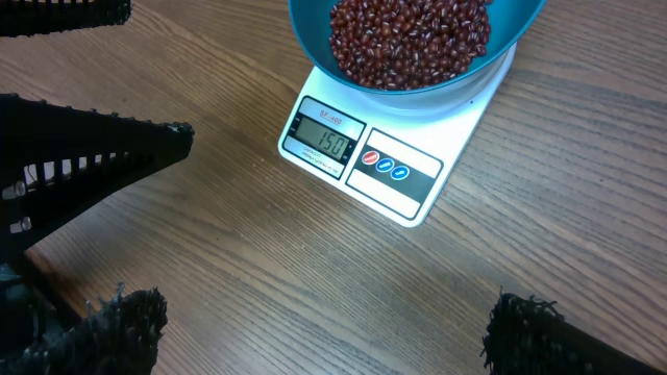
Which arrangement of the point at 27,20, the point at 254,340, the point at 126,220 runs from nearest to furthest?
the point at 27,20 < the point at 254,340 < the point at 126,220

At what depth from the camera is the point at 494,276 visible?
271 millimetres

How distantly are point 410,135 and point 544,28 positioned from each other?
142mm

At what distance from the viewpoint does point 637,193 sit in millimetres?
246

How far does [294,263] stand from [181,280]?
0.137 meters

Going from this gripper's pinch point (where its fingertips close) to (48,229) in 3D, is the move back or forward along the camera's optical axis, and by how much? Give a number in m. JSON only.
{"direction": "forward", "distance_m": 0.029}

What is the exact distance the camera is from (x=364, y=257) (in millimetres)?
306

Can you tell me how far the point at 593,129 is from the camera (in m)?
0.259

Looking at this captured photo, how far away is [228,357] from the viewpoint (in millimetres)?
340

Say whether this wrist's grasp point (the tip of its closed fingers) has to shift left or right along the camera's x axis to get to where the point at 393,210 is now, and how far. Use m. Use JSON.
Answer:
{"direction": "right", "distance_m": 0.053}

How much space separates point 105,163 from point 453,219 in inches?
9.79

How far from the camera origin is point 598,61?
0.262 meters

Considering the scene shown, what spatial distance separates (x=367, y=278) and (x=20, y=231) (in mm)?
244

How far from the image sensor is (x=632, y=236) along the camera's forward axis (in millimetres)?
245

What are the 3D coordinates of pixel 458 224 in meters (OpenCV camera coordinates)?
(0.107, 0.032, 0.284)

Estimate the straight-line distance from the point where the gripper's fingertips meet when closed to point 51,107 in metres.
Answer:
0.102

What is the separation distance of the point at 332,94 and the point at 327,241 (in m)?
0.136

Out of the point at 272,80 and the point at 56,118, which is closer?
the point at 56,118

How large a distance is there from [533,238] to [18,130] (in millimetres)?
305

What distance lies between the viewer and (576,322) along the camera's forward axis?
25.0cm

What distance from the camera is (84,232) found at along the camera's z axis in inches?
16.59

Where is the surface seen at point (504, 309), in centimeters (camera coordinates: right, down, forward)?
(4.6, 3.3, 8.9)

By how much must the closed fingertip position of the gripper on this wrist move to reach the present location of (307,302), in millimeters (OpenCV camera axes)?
(-21, 75, 224)

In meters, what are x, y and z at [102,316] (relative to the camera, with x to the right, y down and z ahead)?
(-0.050, 0.029, 0.074)

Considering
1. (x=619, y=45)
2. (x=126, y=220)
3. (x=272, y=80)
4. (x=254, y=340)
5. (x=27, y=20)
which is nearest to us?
(x=27, y=20)

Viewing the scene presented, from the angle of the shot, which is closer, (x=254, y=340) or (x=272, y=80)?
(x=254, y=340)

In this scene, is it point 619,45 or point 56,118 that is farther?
point 619,45
